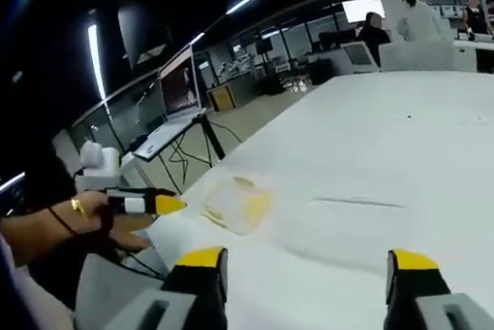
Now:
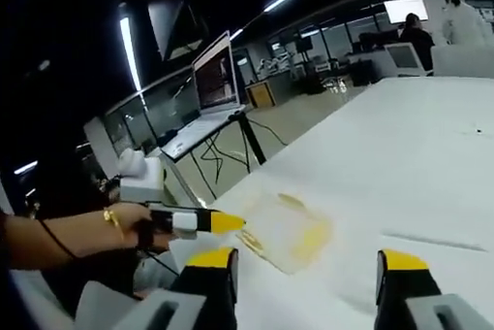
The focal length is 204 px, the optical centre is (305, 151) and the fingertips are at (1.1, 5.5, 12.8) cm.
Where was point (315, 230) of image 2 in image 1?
[261, 200]
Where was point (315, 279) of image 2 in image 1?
[263, 236]
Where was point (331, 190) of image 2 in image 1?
[277, 171]
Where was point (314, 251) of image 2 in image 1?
[261, 217]
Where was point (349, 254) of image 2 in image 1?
[289, 216]
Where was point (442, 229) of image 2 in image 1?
[367, 193]
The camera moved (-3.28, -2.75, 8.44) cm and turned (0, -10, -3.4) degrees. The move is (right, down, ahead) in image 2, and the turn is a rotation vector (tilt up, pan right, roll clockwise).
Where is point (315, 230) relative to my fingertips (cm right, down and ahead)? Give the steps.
In image 1: (261, 200)
Lens distortion: small
Corrected for the turn = (261, 200) rotated by (0, 10, 3.4) degrees = (295, 197)
Shift in y = 197 − 230 = -33 px
Pixels from centre = 197 − 151 = 46 px
Depth = (focal length × move down − pixels from centre × move ahead) ÷ shift = (204 × (-2.75) − 46 × 8.44) ÷ (-33) = (-561 − 388.24) ÷ (-33) = -949.24 ÷ (-33) = 28.8 cm
Right of the camera ≈ 1.5 cm
Down from the camera ≈ 11.6 cm
From the fingertips = (right, down, depth) − fingertips = (1.5, 11.6, 28.8) − (1.1, 5.5, 12.8) = (0.4, 6.1, 16.0) cm
Between the fingers? no
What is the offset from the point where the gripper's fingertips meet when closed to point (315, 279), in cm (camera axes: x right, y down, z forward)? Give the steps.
In image 1: (263, 236)
Lens distortion: too large to triangulate
Depth by eye ≈ 21.5 cm
Right of the camera ≈ 1.2 cm
Down from the camera ≈ 15.6 cm
From the fingertips = (right, down, depth) − fingertips = (1.2, 15.6, 21.5) − (1.1, 5.5, 12.8) = (0.1, 10.1, 8.7) cm
Between the fingers? no
